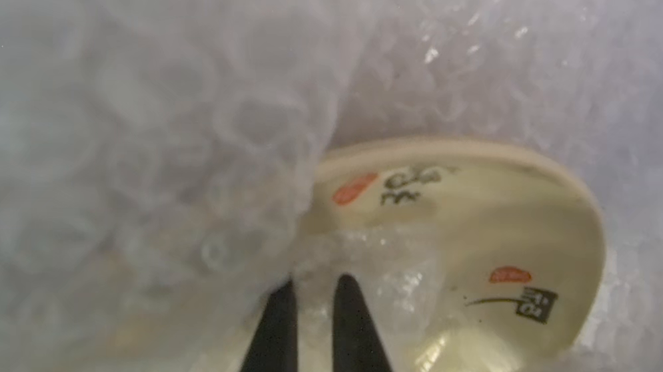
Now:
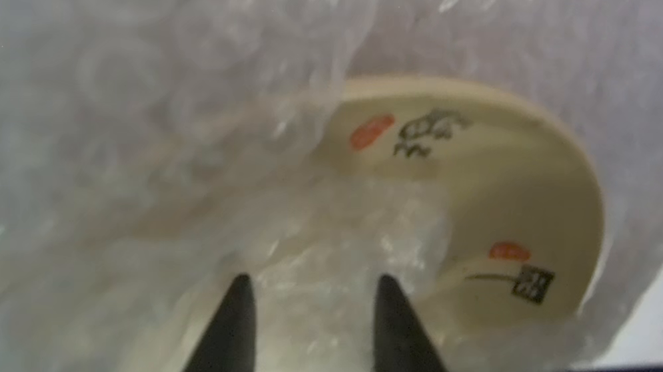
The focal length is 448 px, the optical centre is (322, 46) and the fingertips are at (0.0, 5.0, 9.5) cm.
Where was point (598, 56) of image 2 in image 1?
[592, 80]
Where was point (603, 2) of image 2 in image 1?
[597, 29]
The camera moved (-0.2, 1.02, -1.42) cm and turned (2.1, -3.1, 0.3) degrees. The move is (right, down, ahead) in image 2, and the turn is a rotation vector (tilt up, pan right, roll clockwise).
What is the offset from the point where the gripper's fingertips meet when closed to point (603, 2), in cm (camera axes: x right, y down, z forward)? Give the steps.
In image 1: (597, 29)
Lens distortion: small
Corrected for the turn = (597, 29) rotated by (-2.1, 3.1, -0.3) degrees = (631, 44)
Shift in y = 44 - 2 = 42 px
Pixels from centre = 44 - 46 = -2 px
Depth = (focal length * move down - pixels from centre * move ahead) / shift = (448 * 1.02 - (-2) * (-1.42)) / 42 = (456.96 - 2.84) / 42 = 454.12 / 42 = 10.8 cm
Right of the camera = (x - centre x) * depth / focal length = (603 - 322) * 10.8 / 448 = 6.8 cm
Down from the camera = (y - centre y) * depth / focal length = (2 - 46) * 10.8 / 448 = -1.1 cm
Offset = (right, down, depth) - fingertips = (6.8, -1.1, 10.8) - (0.0, 5.0, 9.5) = (6.8, -6.1, 1.3) cm
Between the fingers? no
